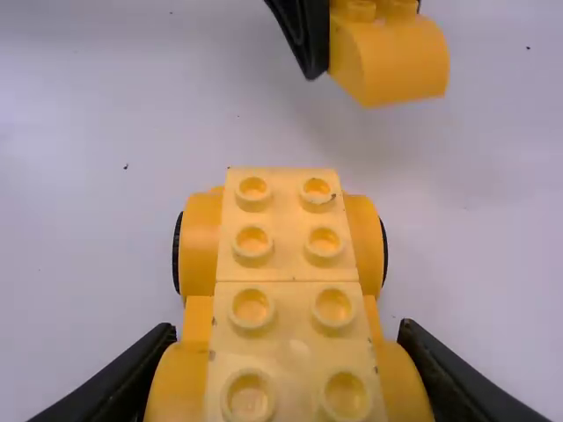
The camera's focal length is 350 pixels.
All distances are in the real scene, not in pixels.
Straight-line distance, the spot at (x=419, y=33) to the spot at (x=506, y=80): 15.3cm.
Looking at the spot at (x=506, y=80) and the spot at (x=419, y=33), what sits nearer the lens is the spot at (x=419, y=33).
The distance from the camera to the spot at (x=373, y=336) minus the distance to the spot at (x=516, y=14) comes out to -21.5cm.
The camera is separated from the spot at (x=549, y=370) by 10.4cm.
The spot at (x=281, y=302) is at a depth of 7.0cm.
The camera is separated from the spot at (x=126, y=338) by 10.3cm.
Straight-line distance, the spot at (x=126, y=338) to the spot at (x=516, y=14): 38.0cm.
